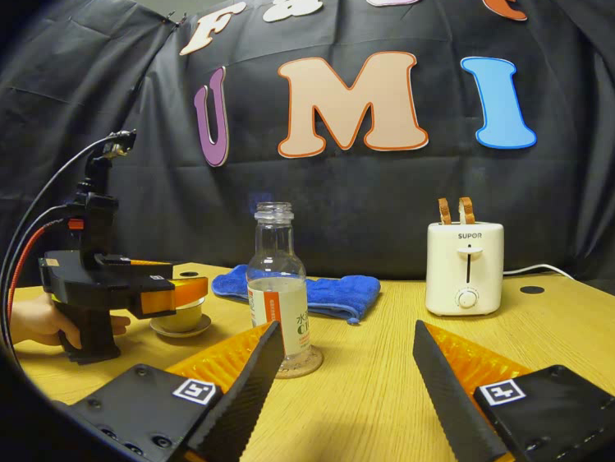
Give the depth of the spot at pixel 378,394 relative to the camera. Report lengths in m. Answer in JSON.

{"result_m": 0.200}

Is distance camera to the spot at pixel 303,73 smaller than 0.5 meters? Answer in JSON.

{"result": false}

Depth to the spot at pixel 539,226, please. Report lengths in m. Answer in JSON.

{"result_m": 0.440}

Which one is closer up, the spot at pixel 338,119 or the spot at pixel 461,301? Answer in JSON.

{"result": "spot at pixel 461,301"}

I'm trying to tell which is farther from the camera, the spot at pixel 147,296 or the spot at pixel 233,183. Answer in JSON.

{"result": "spot at pixel 233,183"}

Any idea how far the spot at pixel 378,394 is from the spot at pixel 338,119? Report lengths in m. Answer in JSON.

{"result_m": 0.619}

